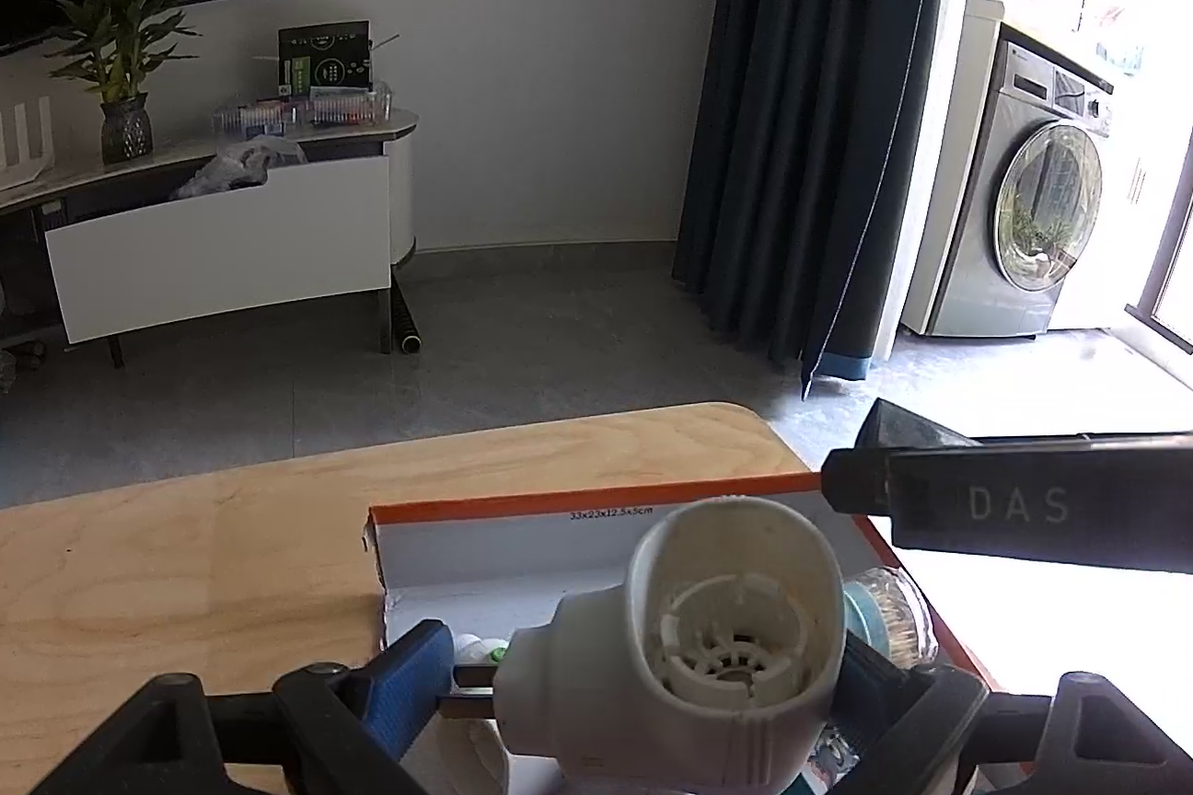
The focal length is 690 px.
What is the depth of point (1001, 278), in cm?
156.6
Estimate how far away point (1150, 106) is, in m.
1.456
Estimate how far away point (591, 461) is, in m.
0.408
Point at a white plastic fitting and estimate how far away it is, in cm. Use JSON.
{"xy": [692, 675], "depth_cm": 11.3}
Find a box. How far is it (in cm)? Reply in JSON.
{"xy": [319, 56], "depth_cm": 106.2}
